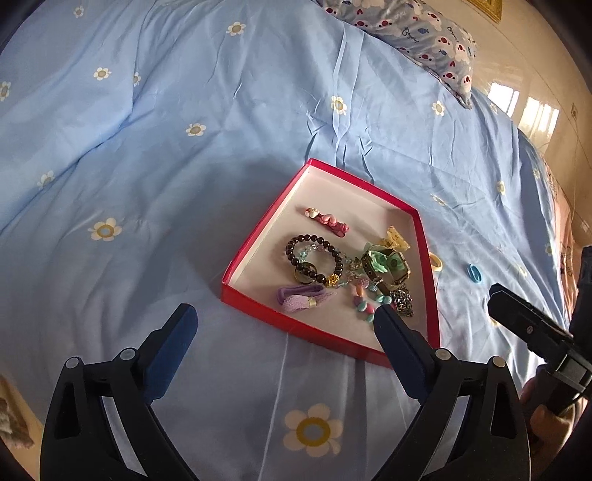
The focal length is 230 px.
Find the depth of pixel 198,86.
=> Depth: 43.0 centimetres.
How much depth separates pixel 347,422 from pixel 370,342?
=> About 5.5 centimetres.
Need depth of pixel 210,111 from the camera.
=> I'd say 44.8 centimetres.
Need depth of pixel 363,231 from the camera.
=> 30.8 centimetres from the camera.
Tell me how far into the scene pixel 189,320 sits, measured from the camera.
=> Looks like 9.4 centimetres.
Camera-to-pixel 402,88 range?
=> The camera is 44.2 centimetres from pixel 402,88.
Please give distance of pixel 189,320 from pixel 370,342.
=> roughly 16.5 centimetres
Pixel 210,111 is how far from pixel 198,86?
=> Looks like 8.9 centimetres.
